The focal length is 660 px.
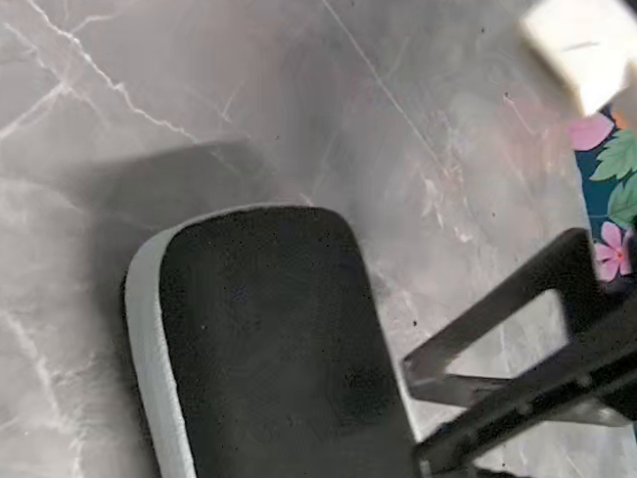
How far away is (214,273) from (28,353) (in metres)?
0.05

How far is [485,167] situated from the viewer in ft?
1.44

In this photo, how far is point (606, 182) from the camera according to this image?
2.171ft

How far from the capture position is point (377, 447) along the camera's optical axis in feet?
0.67

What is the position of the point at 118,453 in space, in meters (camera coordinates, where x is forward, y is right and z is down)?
(0.179, -0.057, 0.057)

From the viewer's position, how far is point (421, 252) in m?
0.35

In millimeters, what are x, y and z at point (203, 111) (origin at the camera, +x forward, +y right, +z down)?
(235, -42, -41)

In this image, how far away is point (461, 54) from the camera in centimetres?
44.4

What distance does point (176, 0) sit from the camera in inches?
9.29

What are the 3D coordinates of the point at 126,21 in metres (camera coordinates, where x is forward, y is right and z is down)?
(0.215, -0.063, -0.065)

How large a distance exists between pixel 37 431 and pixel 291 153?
0.489ft

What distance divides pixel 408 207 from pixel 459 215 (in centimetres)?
6.0

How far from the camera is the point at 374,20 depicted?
354 millimetres

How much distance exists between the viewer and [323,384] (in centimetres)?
19.3

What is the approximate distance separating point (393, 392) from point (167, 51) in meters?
0.13

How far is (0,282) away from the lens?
163 millimetres
